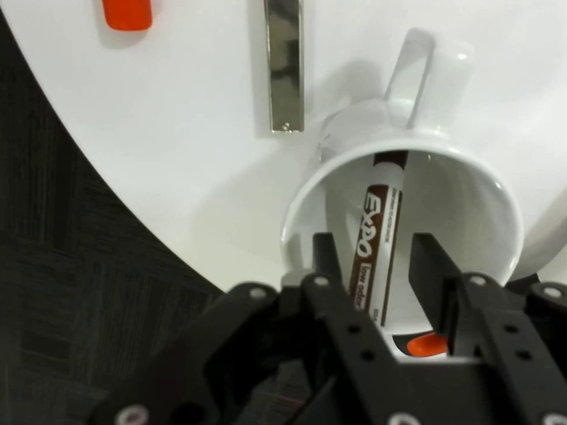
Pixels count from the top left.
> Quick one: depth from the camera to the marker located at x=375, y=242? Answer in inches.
7 in.
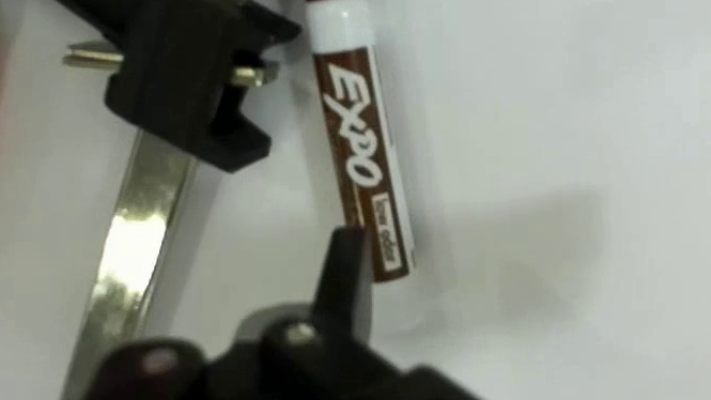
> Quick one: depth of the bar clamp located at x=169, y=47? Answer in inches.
8 in.
